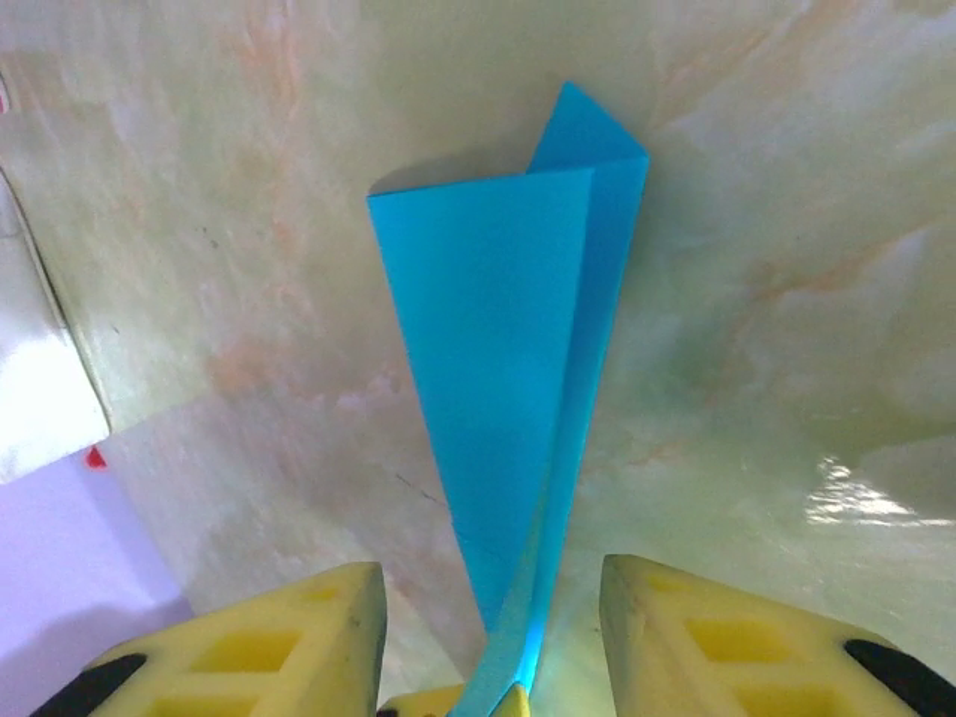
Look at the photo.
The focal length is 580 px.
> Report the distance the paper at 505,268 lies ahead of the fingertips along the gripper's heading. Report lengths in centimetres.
Around 5.0 cm forward.
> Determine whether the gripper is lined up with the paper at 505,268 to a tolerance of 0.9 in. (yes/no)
No.
